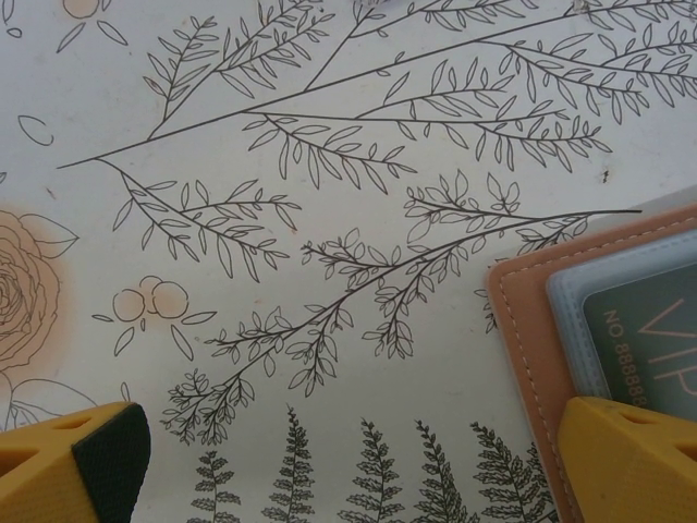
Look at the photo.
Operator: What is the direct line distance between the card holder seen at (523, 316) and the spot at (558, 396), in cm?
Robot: approx 2.0 cm
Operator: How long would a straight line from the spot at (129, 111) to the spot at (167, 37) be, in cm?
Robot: roughly 2.0 cm
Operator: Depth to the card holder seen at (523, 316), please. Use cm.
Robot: Close to 9.8 cm.
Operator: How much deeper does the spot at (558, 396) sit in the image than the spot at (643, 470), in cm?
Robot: 2.8 cm, approximately.
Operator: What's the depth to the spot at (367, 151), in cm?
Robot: It's 10.1 cm away.
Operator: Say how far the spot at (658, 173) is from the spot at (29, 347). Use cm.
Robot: Best guess: 15.7 cm.
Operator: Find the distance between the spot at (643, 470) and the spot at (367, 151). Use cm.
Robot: Around 8.0 cm, point to point.
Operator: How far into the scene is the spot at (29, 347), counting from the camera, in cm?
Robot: Around 10.7 cm.
